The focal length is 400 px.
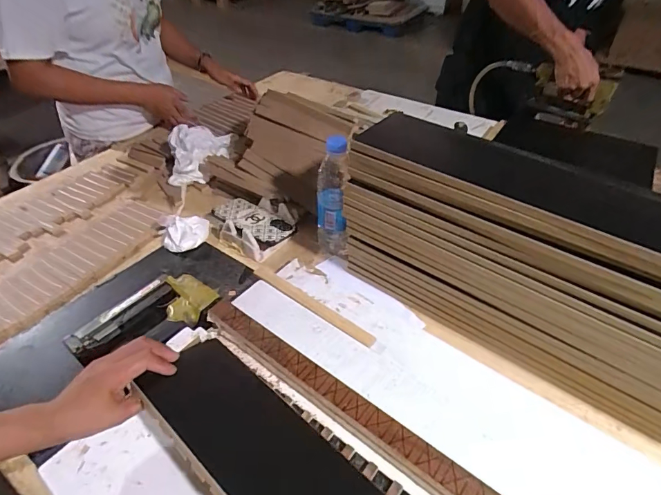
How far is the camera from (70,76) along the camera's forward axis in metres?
0.901

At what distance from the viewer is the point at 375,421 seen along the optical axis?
0.456m

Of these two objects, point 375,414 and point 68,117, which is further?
point 68,117

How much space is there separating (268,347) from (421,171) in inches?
11.71

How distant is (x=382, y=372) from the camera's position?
521mm

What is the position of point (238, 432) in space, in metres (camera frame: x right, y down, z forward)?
(-0.100, 0.203, 0.441)

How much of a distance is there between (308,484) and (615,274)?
379mm

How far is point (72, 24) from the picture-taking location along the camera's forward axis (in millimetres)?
886

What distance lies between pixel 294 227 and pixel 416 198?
30.0cm

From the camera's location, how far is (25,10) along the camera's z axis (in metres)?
0.839

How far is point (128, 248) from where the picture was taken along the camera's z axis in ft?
2.403

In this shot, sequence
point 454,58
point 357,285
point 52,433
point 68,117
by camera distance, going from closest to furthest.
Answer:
point 52,433 → point 357,285 → point 68,117 → point 454,58

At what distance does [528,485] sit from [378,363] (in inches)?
8.23

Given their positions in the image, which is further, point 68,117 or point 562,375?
point 68,117

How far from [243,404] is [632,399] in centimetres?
46.7

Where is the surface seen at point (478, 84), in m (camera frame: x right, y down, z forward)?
(0.410, -0.451, 1.102)

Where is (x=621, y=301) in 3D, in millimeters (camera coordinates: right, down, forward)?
(308, 57, 417)

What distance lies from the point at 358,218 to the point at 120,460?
0.419 m

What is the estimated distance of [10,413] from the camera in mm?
381

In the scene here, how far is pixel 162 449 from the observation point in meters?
0.468

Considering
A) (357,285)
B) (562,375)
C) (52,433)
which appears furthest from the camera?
(357,285)

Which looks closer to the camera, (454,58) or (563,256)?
(563,256)

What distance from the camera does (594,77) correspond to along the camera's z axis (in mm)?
890
